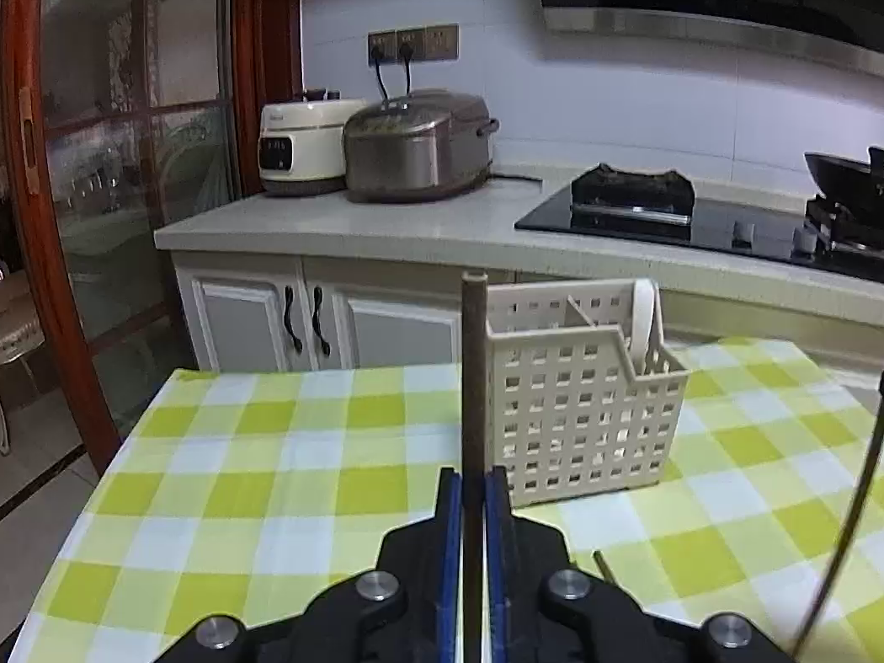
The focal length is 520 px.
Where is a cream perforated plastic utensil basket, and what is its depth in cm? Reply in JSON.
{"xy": [571, 416], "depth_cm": 34.8}
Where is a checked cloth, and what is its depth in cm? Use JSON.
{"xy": [248, 493], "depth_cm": 39.6}
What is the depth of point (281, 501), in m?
0.389
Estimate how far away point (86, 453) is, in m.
1.551
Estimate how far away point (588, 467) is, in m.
0.375
